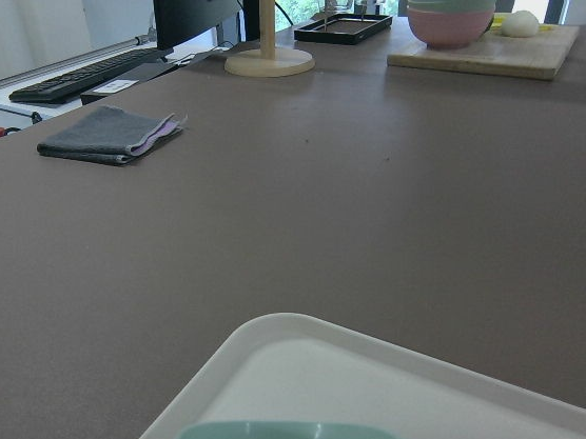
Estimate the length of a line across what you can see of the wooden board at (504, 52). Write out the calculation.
Real size: about 25.4 cm
Endpoints: (393, 52), (567, 52)
Size in pixels = 567 - 393 = 174 px
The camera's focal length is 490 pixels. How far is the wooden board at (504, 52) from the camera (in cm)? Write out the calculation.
Depth = focal length * real size / size in pixels = 490 * 25.4 / 174 = 71.5 cm
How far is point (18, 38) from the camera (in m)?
2.331
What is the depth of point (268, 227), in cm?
38.7
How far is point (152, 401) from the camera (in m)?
0.252
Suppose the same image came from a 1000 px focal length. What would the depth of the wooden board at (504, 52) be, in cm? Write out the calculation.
Depth = focal length * real size / size in pixels = 1000 * 25.4 / 174 = 146.0 cm
